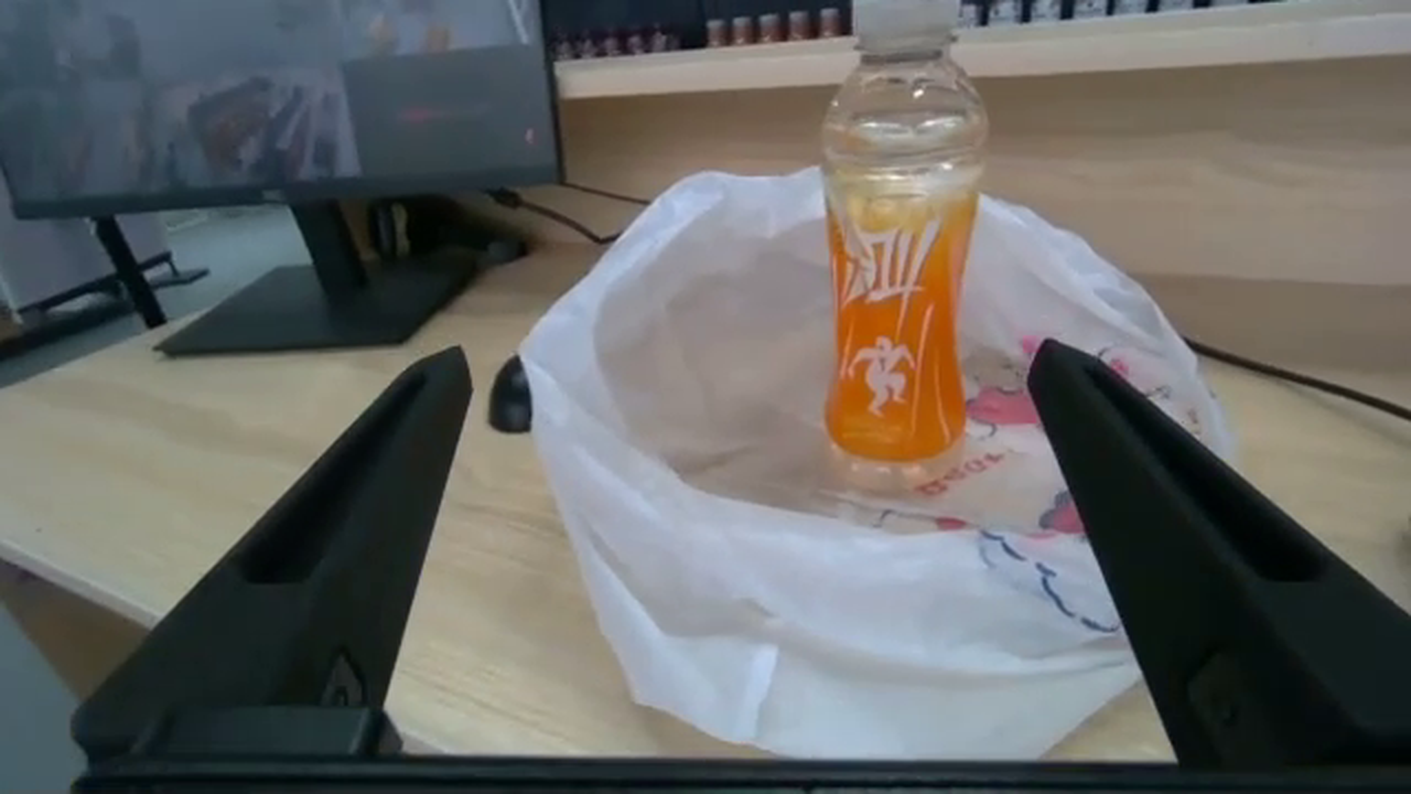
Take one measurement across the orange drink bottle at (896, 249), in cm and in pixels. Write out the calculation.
Real span ≈ 5.8 cm
Opposite edges: (830, 249), (968, 249)
Span in the image = 968 − 830 = 138 px
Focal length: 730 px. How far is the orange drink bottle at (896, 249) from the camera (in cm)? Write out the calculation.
Distance from the camera = focal length × real span / span in the image = 730 × 5.8 / 138 = 30.7 cm
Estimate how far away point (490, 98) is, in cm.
54.1
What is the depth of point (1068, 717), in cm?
22.4
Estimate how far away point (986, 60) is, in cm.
43.0
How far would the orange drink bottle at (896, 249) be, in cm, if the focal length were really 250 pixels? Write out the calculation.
Distance from the camera = focal length × real span / span in the image = 250 × 5.8 / 138 = 10.5 cm
